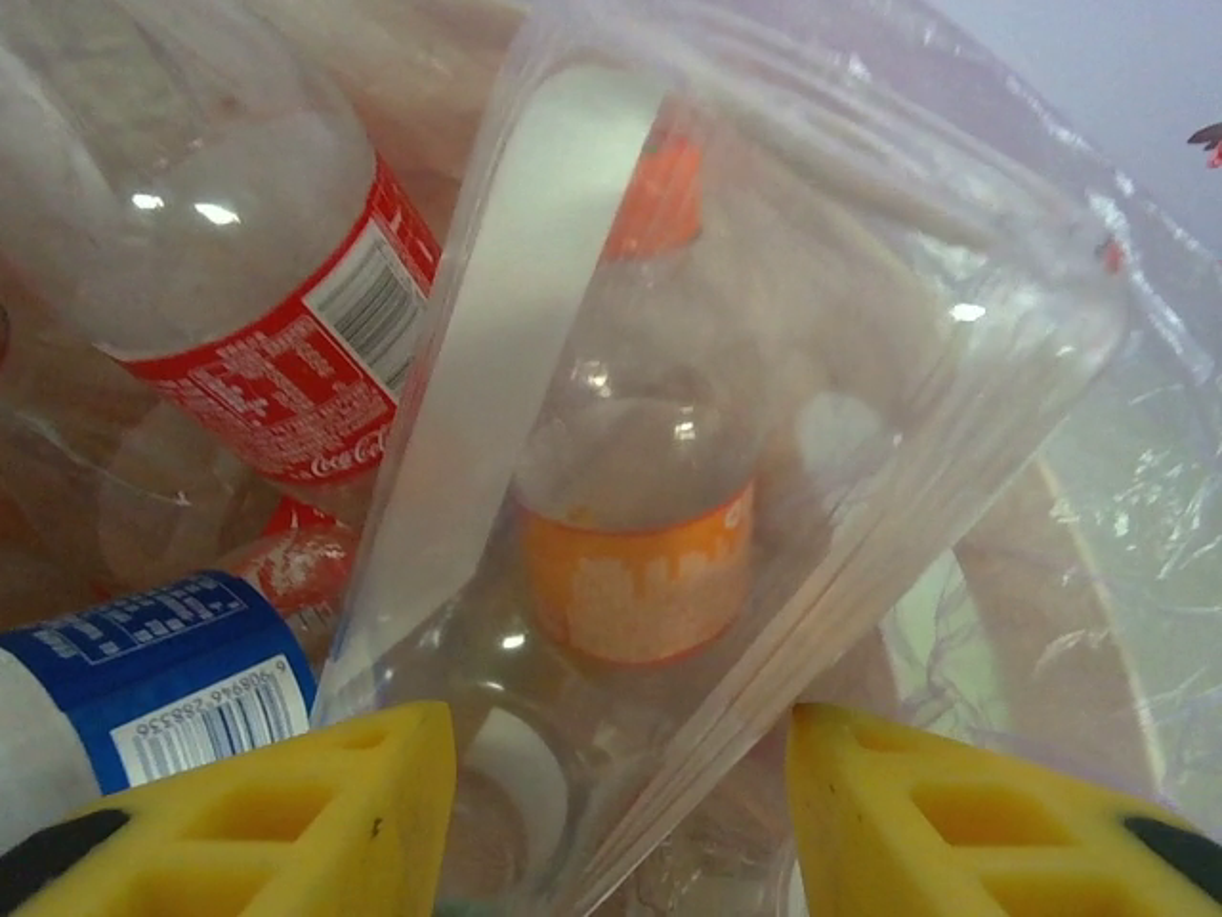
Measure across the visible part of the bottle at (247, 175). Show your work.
True span: about 6.2 cm
Edge pixels: (110, 354), (323, 79)
Span in pixels = sqrt((323 - 110)^2 + (354 - 79)^2) = 348 px
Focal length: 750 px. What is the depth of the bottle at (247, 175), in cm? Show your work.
Depth = focal length * true span / span in pixels = 750 * 6.2 / 348 = 13.4 cm
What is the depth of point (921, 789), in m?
0.067
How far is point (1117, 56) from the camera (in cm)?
41.7
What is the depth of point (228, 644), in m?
0.143
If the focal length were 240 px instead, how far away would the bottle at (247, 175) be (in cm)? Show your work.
Depth = focal length * true span / span in pixels = 240 * 6.2 / 348 = 4.3 cm
